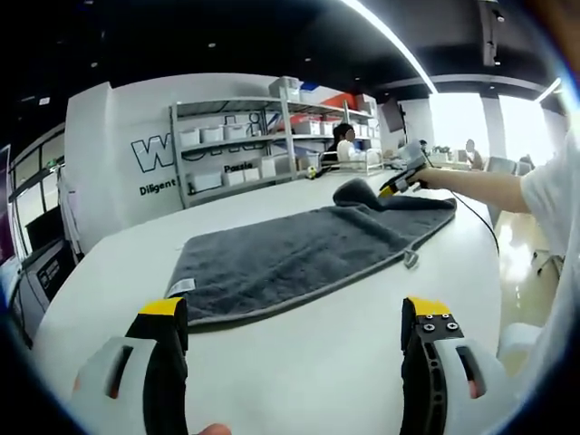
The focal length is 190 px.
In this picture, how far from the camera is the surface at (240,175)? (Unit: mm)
Roughly 2460 millimeters
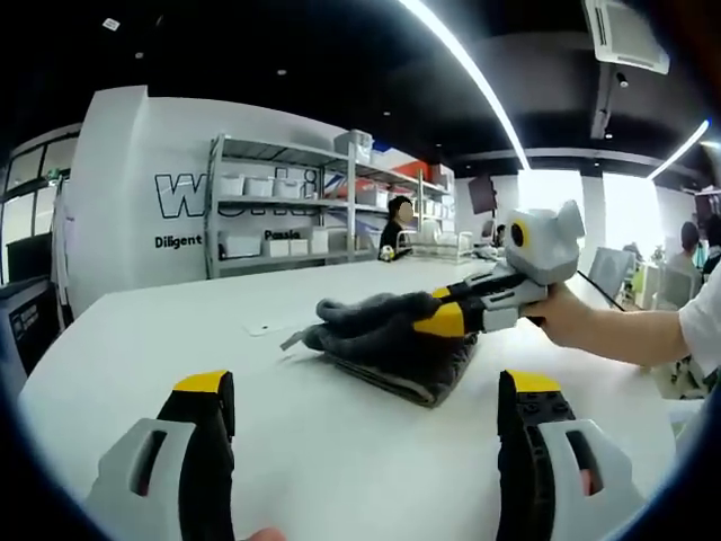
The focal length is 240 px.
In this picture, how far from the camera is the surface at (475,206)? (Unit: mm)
Roughly 2350 millimeters
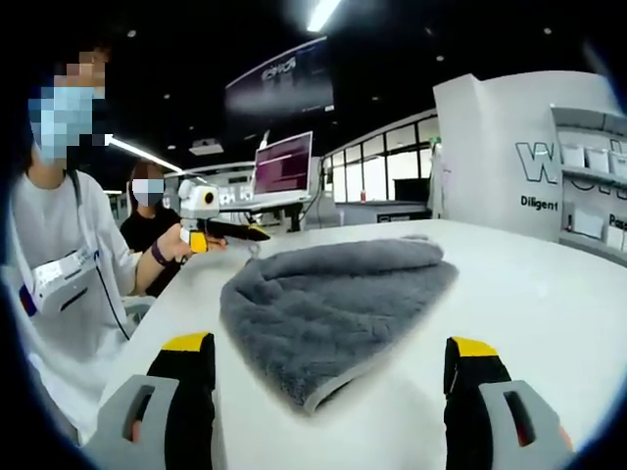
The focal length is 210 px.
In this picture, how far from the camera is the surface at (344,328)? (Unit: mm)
Roughly 187 millimeters
